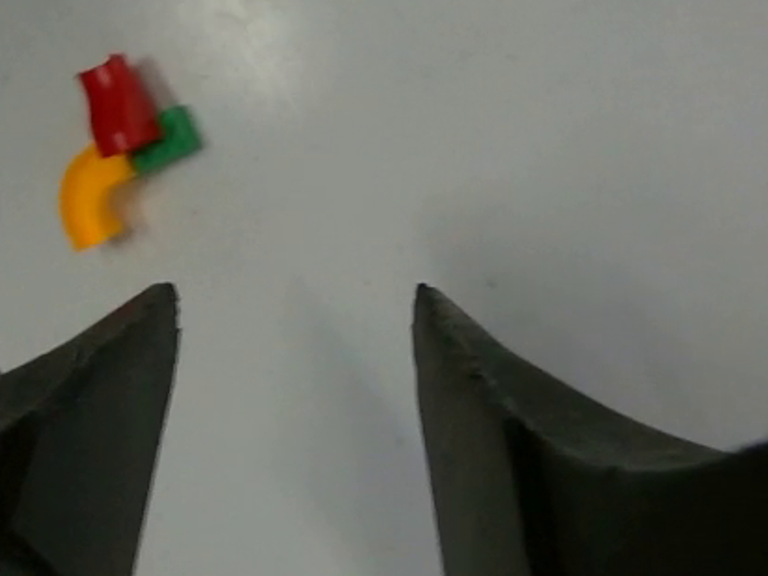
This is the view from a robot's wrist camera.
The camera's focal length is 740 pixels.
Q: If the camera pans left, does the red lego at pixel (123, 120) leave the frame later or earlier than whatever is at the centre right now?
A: Later
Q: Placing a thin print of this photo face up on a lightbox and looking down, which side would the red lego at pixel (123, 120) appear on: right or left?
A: Left
